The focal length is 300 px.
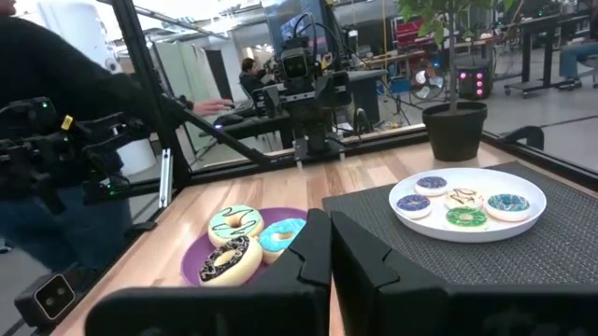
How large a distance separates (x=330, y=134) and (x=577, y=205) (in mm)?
505

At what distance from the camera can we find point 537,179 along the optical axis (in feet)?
1.532

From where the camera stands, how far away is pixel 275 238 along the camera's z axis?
1.325 feet

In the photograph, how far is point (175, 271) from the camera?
1.430 feet

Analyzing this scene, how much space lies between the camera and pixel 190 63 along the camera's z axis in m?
3.048

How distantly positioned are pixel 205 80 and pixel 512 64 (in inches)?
144.67

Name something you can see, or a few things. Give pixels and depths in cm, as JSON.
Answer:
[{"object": "white plate", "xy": [523, 217], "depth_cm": 36.6}]

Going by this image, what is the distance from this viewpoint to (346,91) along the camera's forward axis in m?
0.568

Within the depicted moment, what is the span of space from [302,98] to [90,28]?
10.888 ft

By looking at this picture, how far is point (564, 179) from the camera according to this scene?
456 millimetres

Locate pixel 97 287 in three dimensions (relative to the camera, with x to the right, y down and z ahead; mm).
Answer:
(-295, 169, 435)

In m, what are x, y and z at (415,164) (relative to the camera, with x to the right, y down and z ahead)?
(0.234, -0.012, 0.624)

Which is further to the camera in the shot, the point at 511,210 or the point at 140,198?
the point at 140,198

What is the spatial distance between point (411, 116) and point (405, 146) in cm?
243.1

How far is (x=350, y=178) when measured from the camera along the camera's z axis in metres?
0.624

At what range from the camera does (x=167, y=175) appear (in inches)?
28.20

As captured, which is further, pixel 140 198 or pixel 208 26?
pixel 208 26

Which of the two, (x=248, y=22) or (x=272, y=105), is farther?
(x=248, y=22)
